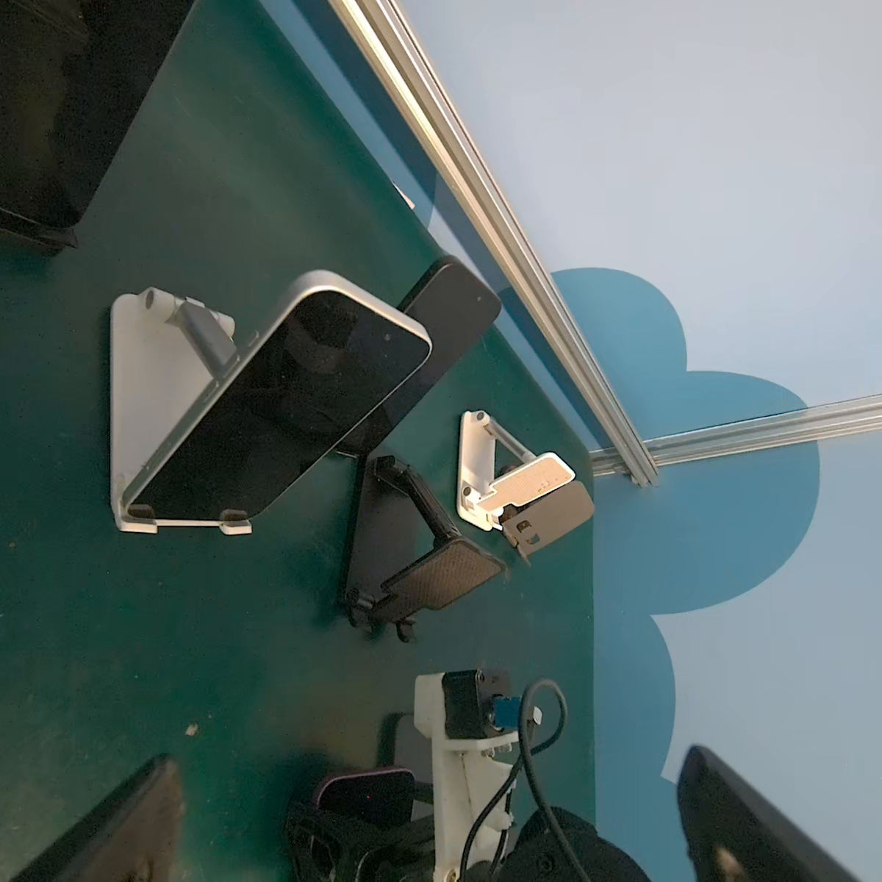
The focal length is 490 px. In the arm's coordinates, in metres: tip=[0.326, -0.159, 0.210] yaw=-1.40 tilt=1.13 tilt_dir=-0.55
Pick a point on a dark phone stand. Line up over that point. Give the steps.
Dark phone stand: pixel (394, 586)
Going straight down, the gripper lands at: (39, 703)
Offset right in the image ≈ 0.175 m
Offset up in the image ≈ 0.053 m
Image right, in the arm's axes = (cos(yaw), sin(yaw)) = (cos(-1.40), sin(-1.40)) = (0.170, -0.985)
Image up, in the arm's axes = (-sin(yaw), cos(yaw)) = (0.985, 0.170)
Move = offset right × image right + offset up × image up = 0.175 × (0.170, -0.985) + 0.053 × (0.985, 0.170) = (0.082, -0.163) m
Goal = tip + move = (0.326, -0.159) + (0.082, -0.163) = (0.408, -0.322) m
Length of the move = √(0.082² + (-0.163)²) = 0.182 m
Lined up before the move (within 0.02 m)? 0.182 ≥ 0.02, so no
